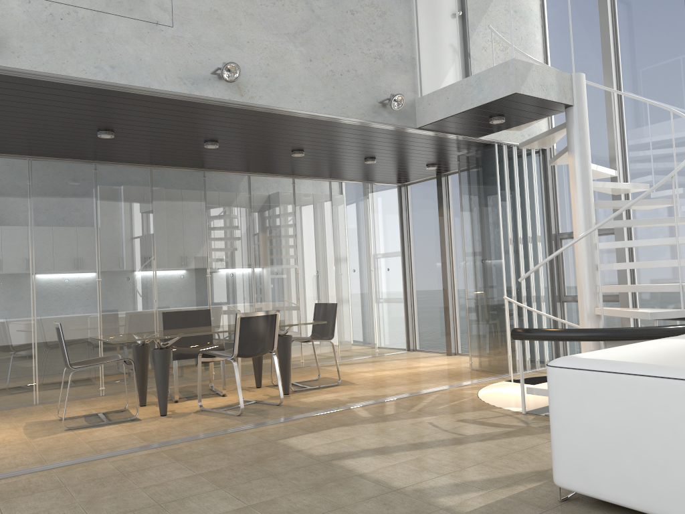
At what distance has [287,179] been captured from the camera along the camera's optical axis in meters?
8.35

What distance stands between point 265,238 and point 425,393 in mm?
3321

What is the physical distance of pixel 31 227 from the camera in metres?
6.49

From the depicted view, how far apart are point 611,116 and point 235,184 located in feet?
15.3

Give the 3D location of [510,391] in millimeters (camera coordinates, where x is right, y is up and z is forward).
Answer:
(1641, -1320, 5810)

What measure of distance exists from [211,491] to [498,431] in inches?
83.9

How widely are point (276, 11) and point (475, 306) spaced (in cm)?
405

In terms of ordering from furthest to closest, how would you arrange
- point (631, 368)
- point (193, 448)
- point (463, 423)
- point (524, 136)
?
point (524, 136) > point (463, 423) > point (193, 448) > point (631, 368)

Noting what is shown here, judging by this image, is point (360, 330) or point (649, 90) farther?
point (360, 330)

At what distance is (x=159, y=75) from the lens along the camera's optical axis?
4.57 meters

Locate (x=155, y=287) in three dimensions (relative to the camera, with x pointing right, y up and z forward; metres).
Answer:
(-2.28, -0.37, 7.23)

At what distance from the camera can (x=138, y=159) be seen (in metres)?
6.89

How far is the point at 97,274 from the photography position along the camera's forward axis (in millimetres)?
6802

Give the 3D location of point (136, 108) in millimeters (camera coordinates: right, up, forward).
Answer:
(-1731, 1247, 4993)

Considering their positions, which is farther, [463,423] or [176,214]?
[176,214]

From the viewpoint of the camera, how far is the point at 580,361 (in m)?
2.84

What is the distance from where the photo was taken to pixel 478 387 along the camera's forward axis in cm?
614

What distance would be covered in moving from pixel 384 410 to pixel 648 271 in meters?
3.42

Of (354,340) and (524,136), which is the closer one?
(524,136)

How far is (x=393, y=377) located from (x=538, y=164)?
10.4 ft

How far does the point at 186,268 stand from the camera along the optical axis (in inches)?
293

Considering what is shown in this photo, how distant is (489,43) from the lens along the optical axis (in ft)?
22.5

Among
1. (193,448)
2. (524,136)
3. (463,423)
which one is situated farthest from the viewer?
(524,136)
